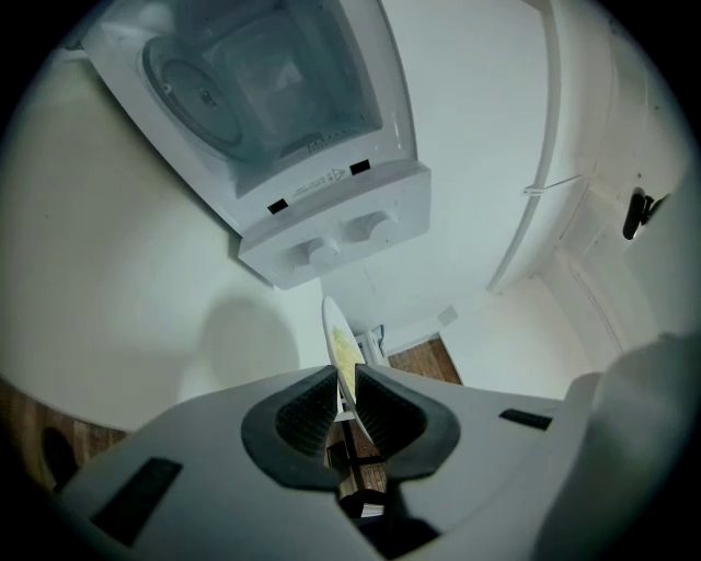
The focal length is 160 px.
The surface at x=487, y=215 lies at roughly 763 mm from the camera.
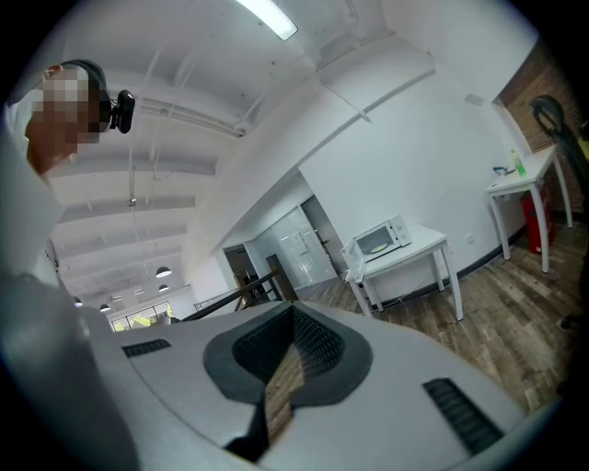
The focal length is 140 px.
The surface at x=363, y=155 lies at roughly 1356 mm from the camera.
